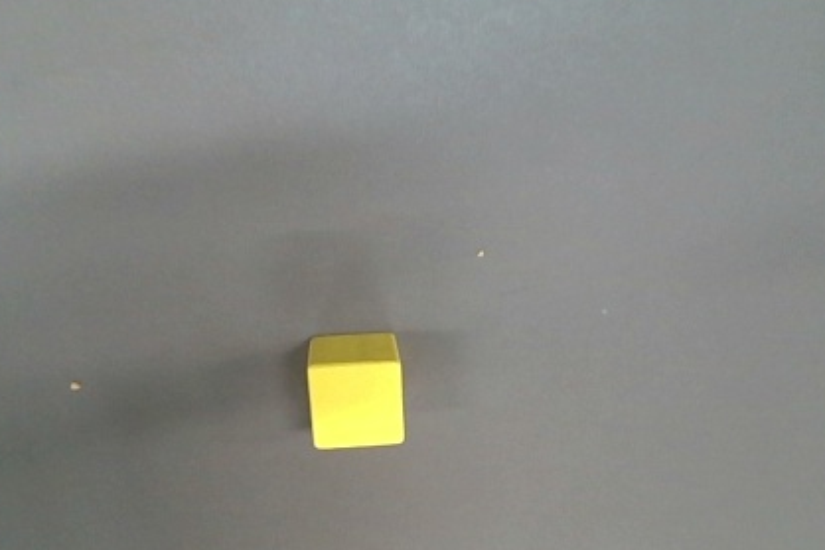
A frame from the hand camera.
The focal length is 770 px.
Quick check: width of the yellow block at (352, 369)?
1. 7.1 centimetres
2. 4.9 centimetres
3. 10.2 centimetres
2.
